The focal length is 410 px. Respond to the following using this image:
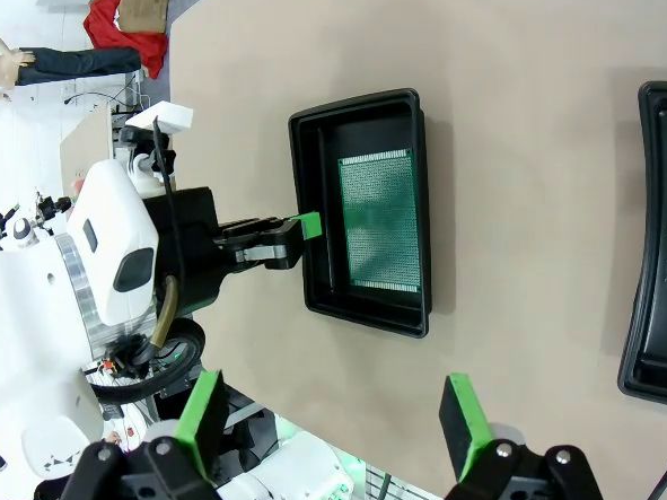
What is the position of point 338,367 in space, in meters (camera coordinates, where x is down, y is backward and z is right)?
(0.126, -0.421, 0.005)

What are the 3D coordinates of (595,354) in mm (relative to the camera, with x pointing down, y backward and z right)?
(72, -237, 186)

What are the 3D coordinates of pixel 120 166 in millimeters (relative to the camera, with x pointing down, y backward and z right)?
(-47, -195, -116)

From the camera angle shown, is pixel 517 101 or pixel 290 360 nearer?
pixel 517 101

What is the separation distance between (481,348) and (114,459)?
282mm

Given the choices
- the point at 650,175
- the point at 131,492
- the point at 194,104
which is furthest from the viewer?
the point at 194,104

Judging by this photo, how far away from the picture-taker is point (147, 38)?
2.254 metres

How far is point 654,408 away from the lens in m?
0.205

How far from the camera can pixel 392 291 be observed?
35.2cm

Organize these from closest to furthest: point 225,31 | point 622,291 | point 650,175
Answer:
point 650,175 → point 622,291 → point 225,31

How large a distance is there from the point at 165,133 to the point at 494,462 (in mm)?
251

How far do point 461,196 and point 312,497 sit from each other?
0.572m

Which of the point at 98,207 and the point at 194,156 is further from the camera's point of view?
the point at 194,156

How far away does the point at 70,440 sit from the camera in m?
0.167

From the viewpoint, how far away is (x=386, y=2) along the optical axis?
0.297 metres

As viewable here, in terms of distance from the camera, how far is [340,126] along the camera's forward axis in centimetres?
35.6

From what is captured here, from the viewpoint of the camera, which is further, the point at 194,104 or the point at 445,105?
the point at 194,104

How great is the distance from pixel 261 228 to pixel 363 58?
0.174 metres

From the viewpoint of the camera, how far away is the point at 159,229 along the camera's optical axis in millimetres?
229

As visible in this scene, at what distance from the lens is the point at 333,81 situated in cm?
35.4

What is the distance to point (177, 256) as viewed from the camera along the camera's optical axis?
0.234 metres

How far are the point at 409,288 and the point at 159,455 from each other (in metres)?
0.277

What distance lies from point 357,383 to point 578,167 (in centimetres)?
29.6
